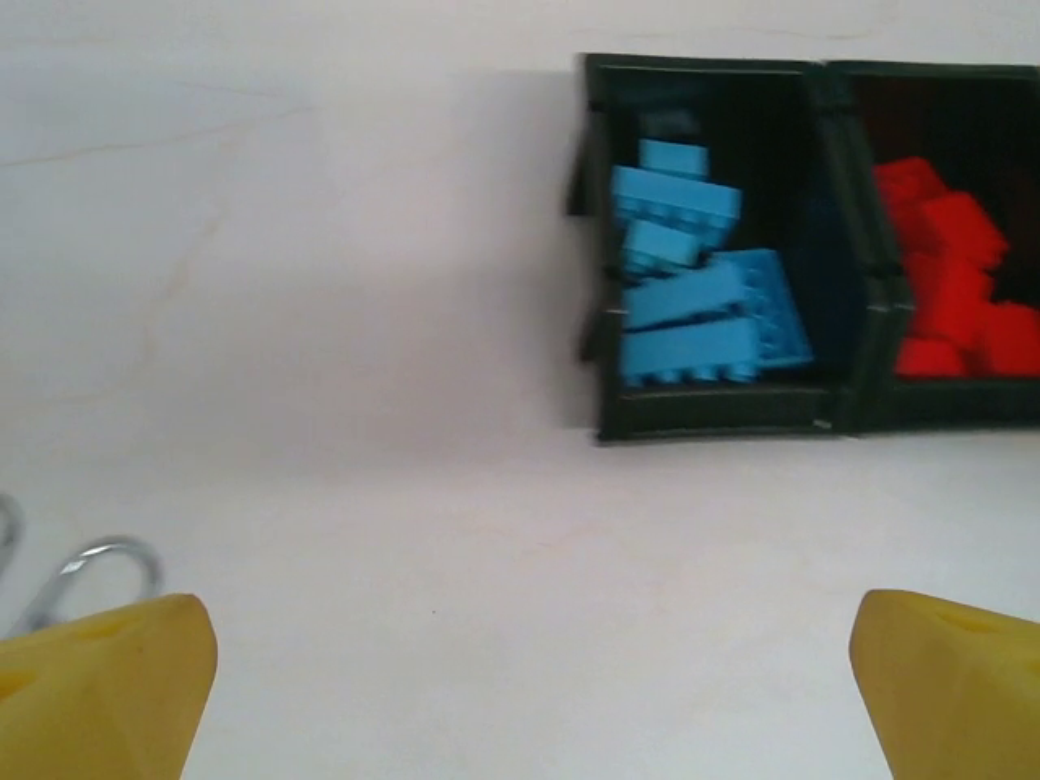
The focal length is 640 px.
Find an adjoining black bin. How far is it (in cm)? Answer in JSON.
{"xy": [764, 129], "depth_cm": 33.1}
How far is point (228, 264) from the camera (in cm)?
33.6
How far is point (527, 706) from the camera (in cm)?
26.5
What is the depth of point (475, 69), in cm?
40.2
